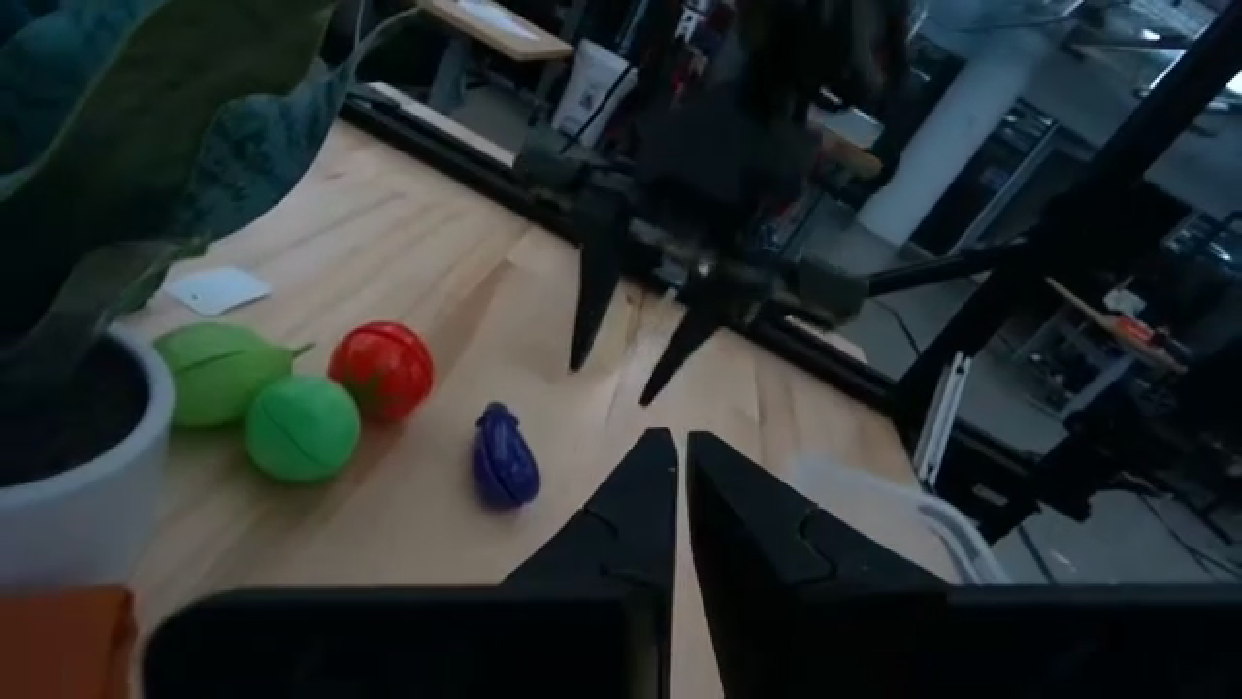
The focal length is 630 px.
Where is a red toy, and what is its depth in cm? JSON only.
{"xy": [381, 367], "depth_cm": 32.6}
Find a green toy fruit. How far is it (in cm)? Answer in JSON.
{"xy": [303, 420], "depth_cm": 27.8}
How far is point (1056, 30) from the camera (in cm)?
461.2
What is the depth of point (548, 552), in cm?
6.5
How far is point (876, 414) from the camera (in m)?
0.744
